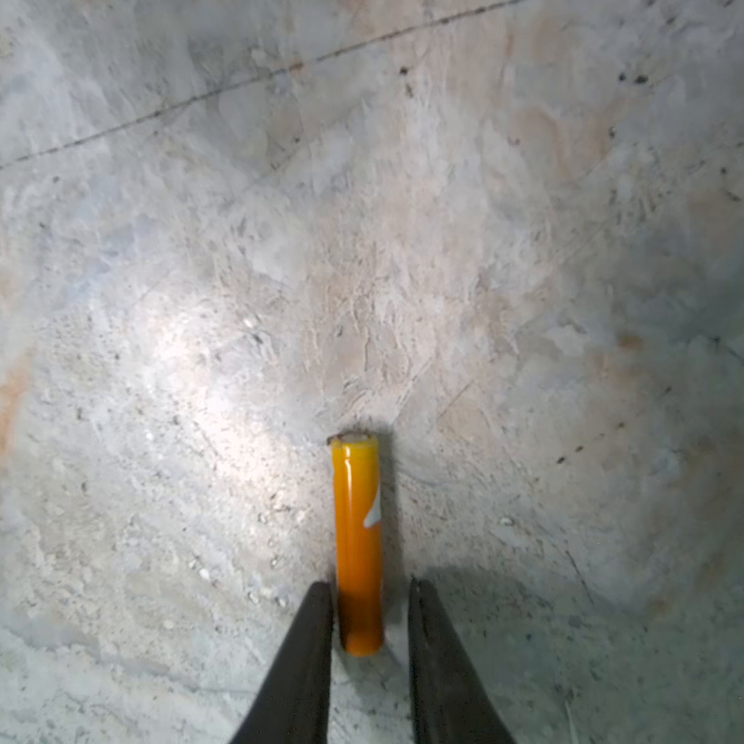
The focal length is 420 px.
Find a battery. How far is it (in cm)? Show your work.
Pixel: (358, 547)
Edge pixels: (353, 432), (365, 656)
Apparent size = sqrt((365 - 353)**2 + (656 - 432)**2) = 224 px
Physical size ~ 4.6 cm
Depth = focal length * physical size / apparent size = 420 * 4.6 / 224 = 8.6 cm
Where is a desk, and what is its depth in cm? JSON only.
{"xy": [77, 290], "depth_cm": 10.0}
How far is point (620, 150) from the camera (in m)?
0.09
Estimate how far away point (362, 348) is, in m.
0.09
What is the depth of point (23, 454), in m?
0.10
